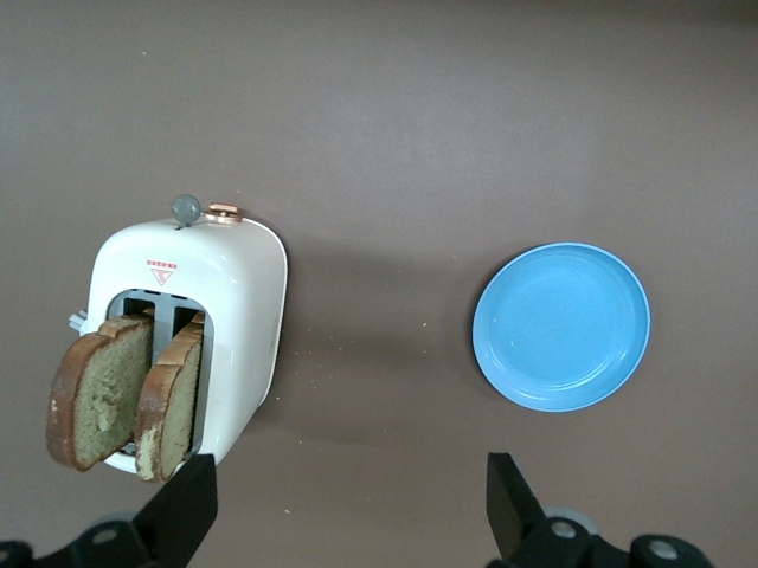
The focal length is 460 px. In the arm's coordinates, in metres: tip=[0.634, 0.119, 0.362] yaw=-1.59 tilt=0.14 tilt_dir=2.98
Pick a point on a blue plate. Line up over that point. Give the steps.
Blue plate: at (561, 320)
Where the gripper would land: (380, 269)
Offset right in the picture ≈ 0.209 m
Offset up in the picture ≈ -0.063 m
Picture right, in the arm's axes = (cos(yaw), sin(yaw)) = (cos(-1.59), sin(-1.59)) = (-0.019, -1.000)
Picture up, in the arm's axes = (-sin(yaw), cos(yaw)) = (1.000, -0.019)
Move = offset right × picture right + offset up × picture up = 0.209 × (-0.019, -1.000) + (-0.063) × (1.000, -0.019) = (-0.067, -0.208) m
Target = tip + move = (0.634, 0.119) + (-0.067, -0.208) = (0.567, -0.089) m
Distance to move = √((-0.067)² + (-0.208)²) = 0.219 m
Lined up before the move (within 0.02 m)? 0.219 ≥ 0.02, so no
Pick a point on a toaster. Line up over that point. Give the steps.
Toaster: at (214, 263)
Where the gripper would land: (380, 269)
Offset right in the picture ≈ -0.125 m
Offset up in the picture ≈ 0.039 m
Picture right, in the arm's axes = (cos(yaw), sin(yaw)) = (cos(-1.59), sin(-1.59)) = (-0.019, -1.000)
Picture up, in the arm's axes = (-sin(yaw), cos(yaw)) = (1.000, -0.019)
Move = offset right × picture right + offset up × picture up = -0.125 × (-0.019, -1.000) + 0.039 × (1.000, -0.019) = (0.041, 0.124) m
Target = tip + move = (0.634, 0.119) + (0.041, 0.124) = (0.675, 0.243) m
Distance to move = √(0.041² + 0.124²) = 0.131 m
Lined up before the move (within 0.02 m)? 0.131 ≥ 0.02, so no
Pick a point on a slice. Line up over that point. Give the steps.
Slice: at (103, 369)
Where the gripper would land: (380, 269)
Offset right in the picture ≈ -0.195 m
Offset up in the picture ≈ -0.031 m
Picture right, in the arm's axes = (cos(yaw), sin(yaw)) = (cos(-1.59), sin(-1.59)) = (-0.019, -1.000)
Picture up, in the arm's axes = (-sin(yaw), cos(yaw)) = (1.000, -0.019)
Move = offset right × picture right + offset up × picture up = -0.195 × (-0.019, -1.000) + (-0.031) × (1.000, -0.019) = (-0.027, 0.196) m
Target = tip + move = (0.634, 0.119) + (-0.027, 0.196) = (0.607, 0.315) m
Distance to move = √((-0.027)² + 0.196²) = 0.198 m
Lined up before the move (within 0.02 m)? 0.198 ≥ 0.02, so no
